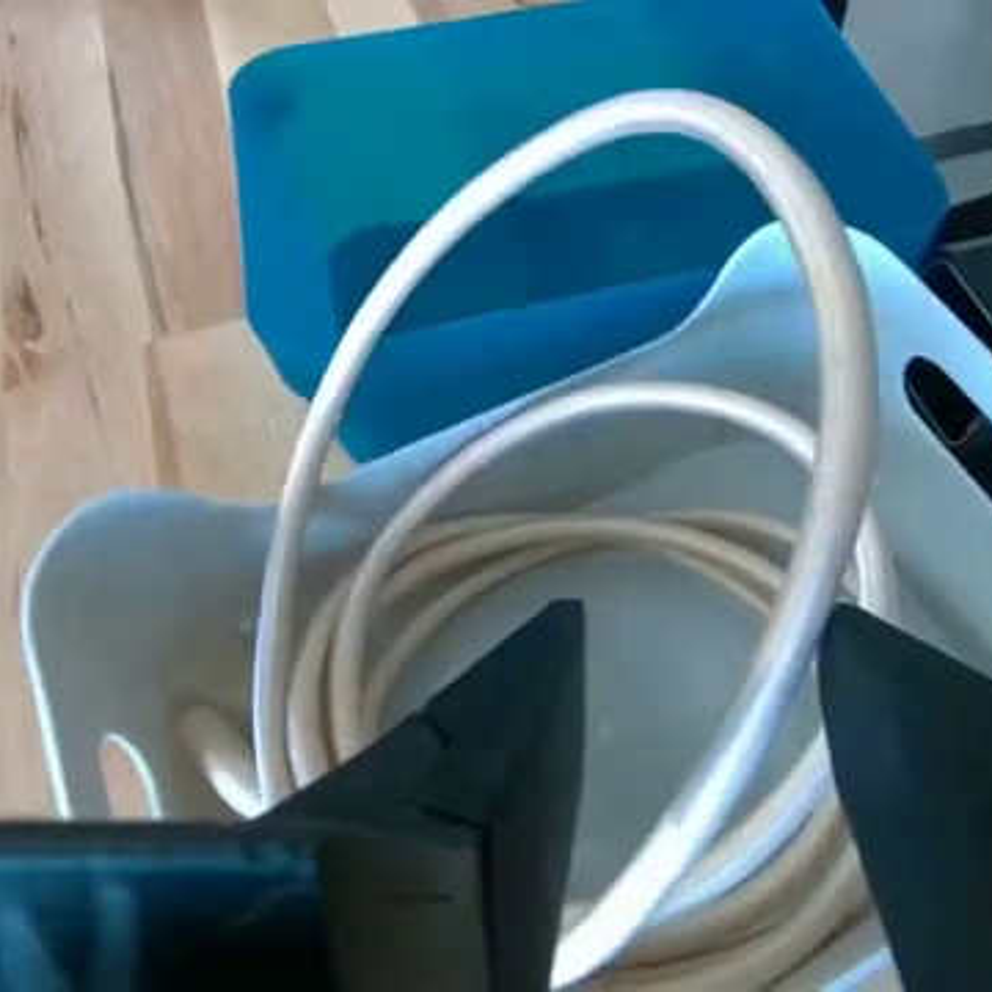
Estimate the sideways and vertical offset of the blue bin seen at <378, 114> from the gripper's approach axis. Shift 0.093 meters to the left and 0.077 meters up.
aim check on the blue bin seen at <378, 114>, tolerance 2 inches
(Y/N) N
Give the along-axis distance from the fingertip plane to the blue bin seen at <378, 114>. 0.233 meters ahead.
